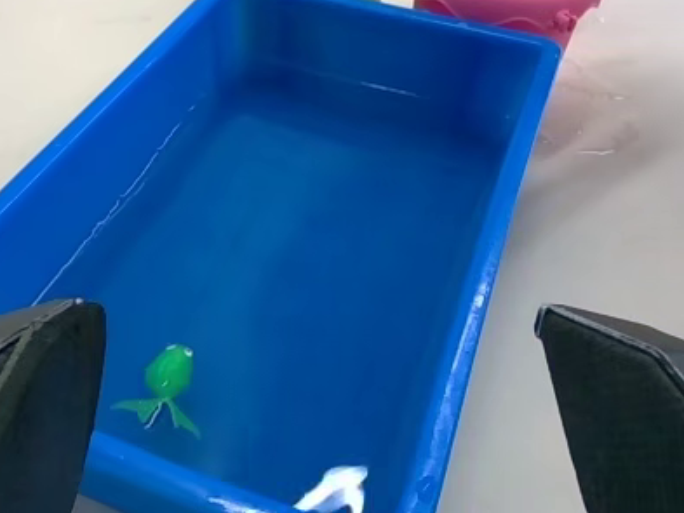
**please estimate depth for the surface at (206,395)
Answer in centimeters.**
27 cm

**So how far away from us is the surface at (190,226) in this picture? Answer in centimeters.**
33 cm

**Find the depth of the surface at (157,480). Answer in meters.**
0.19 m

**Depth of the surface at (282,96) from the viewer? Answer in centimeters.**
42 cm

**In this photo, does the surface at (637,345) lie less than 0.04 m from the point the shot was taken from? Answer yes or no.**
No

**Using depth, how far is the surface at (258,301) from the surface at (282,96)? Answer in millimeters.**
165 mm

